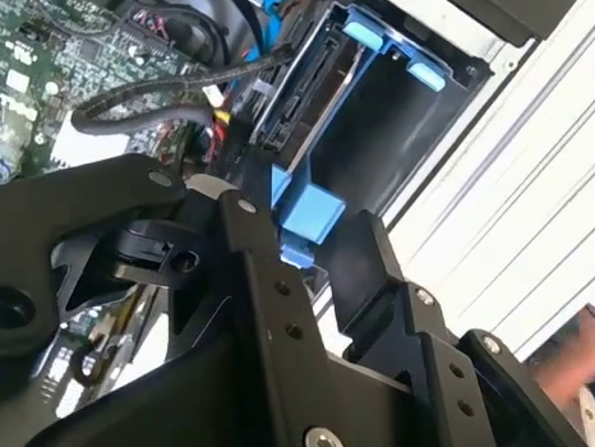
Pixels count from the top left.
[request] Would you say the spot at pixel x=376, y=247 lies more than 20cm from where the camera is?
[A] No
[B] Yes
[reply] A
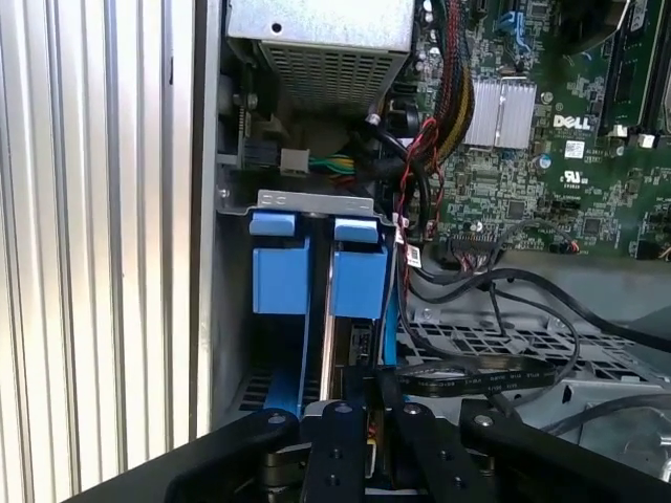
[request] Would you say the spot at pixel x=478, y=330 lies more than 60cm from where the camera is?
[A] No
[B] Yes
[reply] A
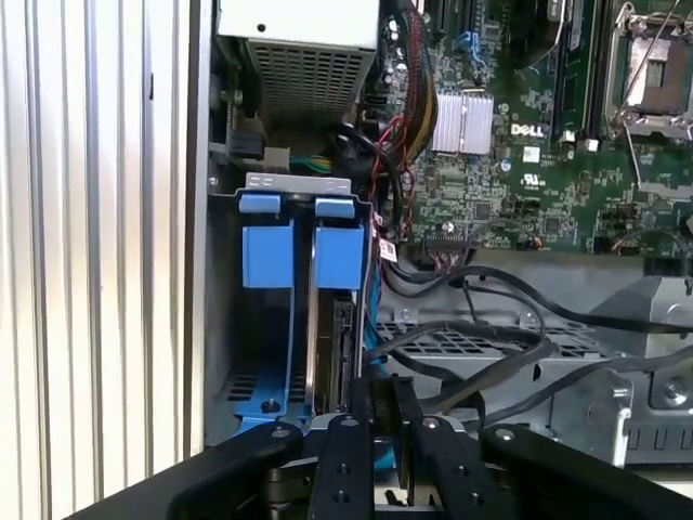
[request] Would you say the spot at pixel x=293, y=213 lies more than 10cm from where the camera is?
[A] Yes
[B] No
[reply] A
